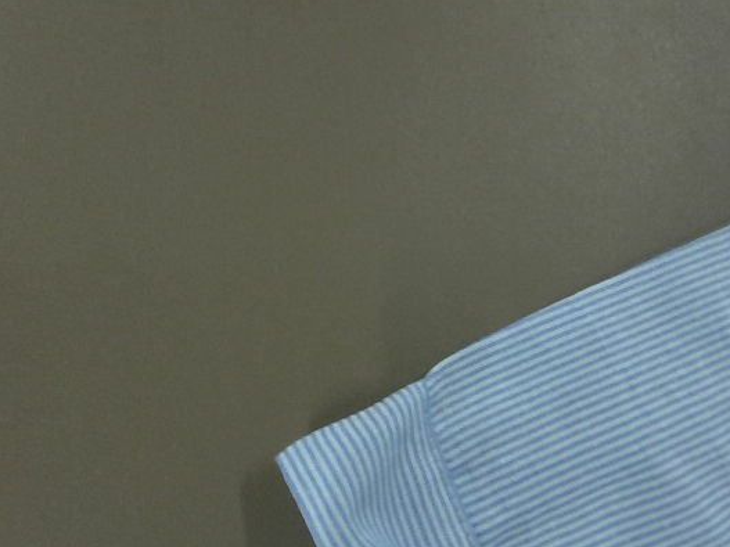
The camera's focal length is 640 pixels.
Relative to the camera, the surface at (615, 105) sits at a depth of 0.196 meters.
The range from the camera to the surface at (452, 35) is 0.192 meters.
The 3D distance between the surface at (306, 477) and the surface at (452, 291) comes to 0.064 meters.
Of the surface at (306, 477) and the surface at (416, 130), the camera is closer to the surface at (306, 477).
